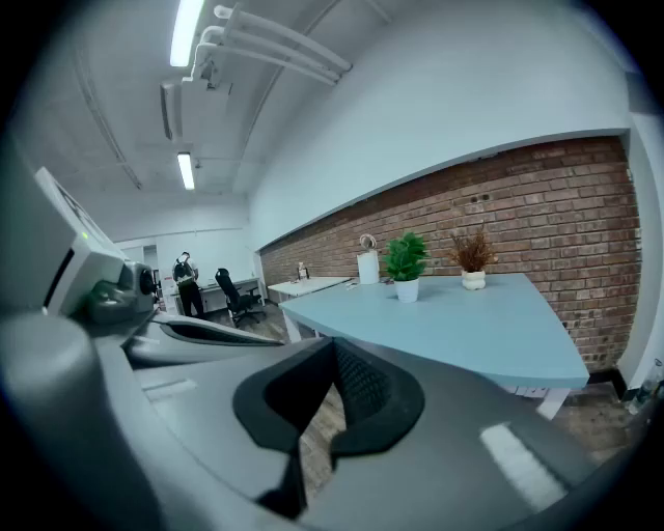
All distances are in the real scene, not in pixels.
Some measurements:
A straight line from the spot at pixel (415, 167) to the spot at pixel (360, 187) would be 42.2 centimeters long.
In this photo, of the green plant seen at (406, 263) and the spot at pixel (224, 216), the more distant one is the spot at pixel (224, 216).
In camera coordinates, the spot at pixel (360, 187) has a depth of 108.8 centimeters.
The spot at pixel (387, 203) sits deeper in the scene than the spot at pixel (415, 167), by 31.6 centimeters.
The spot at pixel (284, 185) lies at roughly 196.0 centimeters from the camera.
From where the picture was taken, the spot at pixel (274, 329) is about 212.8 centimeters away.
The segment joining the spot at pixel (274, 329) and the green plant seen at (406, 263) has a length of 217.6 centimeters.
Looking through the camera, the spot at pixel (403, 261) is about 56.3 centimeters away.
